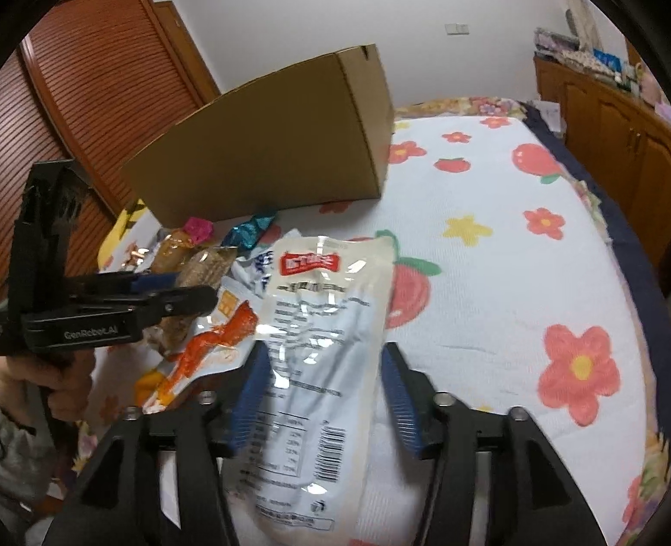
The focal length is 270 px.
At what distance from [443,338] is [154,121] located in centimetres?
123.3

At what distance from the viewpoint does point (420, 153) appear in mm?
249

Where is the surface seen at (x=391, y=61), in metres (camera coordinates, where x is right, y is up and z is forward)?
(0.423, 1.524, 1.446)

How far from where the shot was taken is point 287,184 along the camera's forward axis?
223 millimetres

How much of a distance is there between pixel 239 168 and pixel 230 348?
0.523 feet

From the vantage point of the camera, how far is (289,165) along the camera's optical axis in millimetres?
205

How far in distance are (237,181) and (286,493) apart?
0.244 m

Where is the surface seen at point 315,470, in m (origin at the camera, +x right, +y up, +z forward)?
(-0.008, -0.090, 0.097)

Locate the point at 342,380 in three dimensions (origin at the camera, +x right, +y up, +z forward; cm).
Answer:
(0.4, -5.3, 12.3)

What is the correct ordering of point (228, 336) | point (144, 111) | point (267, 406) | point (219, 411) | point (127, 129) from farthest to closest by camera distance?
point (144, 111), point (127, 129), point (228, 336), point (267, 406), point (219, 411)

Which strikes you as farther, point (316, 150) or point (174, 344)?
point (316, 150)

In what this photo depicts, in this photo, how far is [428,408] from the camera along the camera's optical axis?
75 millimetres

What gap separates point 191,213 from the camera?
281 millimetres

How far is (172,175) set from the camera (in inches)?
9.15

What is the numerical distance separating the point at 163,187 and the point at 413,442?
0.326 meters

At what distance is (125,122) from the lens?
65.1 centimetres

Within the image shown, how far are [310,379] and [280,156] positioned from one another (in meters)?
0.169

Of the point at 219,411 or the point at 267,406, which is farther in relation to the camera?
the point at 267,406

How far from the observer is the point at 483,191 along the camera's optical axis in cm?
18.3

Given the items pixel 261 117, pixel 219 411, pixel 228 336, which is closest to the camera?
pixel 219 411

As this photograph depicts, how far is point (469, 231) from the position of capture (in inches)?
6.36

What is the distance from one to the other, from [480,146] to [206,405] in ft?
1.014

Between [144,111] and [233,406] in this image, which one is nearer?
[233,406]
